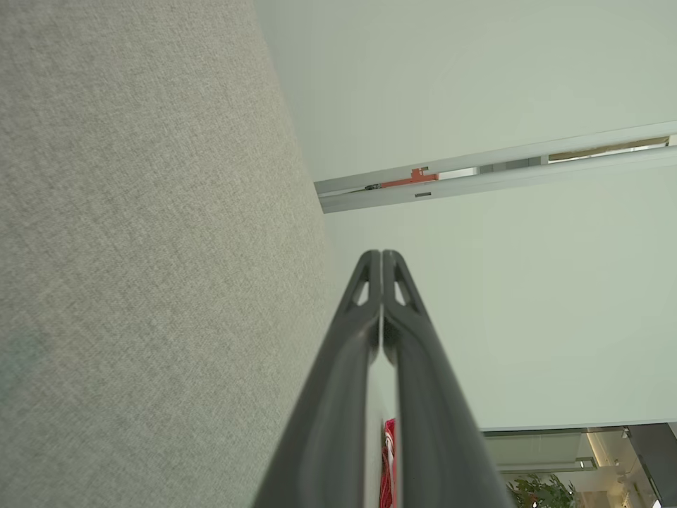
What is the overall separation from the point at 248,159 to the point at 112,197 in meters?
0.130

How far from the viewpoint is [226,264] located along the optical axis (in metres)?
0.239

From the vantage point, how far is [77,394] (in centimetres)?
14.7

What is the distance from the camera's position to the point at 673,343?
2.716 feet

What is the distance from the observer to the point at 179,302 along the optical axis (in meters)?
0.199

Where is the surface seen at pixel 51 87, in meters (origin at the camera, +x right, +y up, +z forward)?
(-0.119, 0.069, 0.146)

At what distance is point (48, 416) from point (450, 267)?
0.790 m

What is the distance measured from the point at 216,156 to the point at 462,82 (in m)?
0.547

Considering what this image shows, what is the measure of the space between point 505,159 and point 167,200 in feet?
2.176

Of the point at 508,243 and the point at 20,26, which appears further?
the point at 508,243

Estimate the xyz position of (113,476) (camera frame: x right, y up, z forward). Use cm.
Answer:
(-9.8, -9.7, 15.7)

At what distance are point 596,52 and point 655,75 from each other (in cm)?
11.8

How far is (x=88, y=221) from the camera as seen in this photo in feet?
0.514

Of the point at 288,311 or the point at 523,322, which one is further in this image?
the point at 523,322

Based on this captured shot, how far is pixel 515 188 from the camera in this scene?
69.3cm

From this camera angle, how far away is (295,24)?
0.613 meters

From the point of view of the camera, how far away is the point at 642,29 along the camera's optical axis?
504 mm

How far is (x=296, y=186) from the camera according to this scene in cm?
37.2

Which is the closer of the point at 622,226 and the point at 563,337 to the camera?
the point at 622,226

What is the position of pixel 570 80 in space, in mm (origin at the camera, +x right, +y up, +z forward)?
(422, 316, 571)

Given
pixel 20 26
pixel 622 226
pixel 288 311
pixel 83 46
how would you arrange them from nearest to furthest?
pixel 20 26 < pixel 83 46 < pixel 288 311 < pixel 622 226

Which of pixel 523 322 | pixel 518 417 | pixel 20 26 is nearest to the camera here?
pixel 20 26

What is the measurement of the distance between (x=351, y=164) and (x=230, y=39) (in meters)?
0.475
